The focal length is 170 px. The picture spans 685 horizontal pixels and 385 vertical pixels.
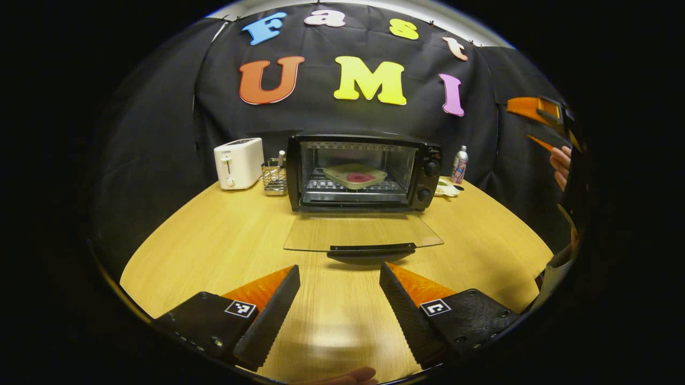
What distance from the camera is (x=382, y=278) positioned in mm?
132

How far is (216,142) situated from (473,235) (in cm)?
103.2

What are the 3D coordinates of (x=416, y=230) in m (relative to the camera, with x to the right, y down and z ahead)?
(0.161, 0.083, 0.329)

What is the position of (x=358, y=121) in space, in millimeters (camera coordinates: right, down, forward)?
(77, -355, 647)

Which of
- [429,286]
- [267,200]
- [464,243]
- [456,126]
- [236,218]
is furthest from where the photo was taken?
[456,126]

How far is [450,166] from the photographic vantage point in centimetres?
76.0

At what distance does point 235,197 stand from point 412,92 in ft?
2.764

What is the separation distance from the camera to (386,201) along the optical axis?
373 millimetres

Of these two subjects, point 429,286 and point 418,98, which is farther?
point 418,98

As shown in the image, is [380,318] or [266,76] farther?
[266,76]

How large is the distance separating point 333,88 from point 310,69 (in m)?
0.152

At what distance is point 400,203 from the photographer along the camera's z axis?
0.371 m

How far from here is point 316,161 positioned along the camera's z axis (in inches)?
21.36

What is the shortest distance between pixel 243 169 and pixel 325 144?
29.8 cm

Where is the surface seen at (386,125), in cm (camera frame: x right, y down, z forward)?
(19.9, -34.3, 65.9)

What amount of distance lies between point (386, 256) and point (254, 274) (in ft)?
0.660

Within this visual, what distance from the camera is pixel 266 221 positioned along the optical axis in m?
0.347

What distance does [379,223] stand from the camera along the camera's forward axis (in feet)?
1.158

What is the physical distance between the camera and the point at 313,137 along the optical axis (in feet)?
0.971

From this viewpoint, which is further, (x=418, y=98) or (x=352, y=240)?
(x=418, y=98)

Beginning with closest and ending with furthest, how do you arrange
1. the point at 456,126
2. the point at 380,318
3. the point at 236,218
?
the point at 380,318
the point at 236,218
the point at 456,126

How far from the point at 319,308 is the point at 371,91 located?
80.7cm

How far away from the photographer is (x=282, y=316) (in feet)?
0.271
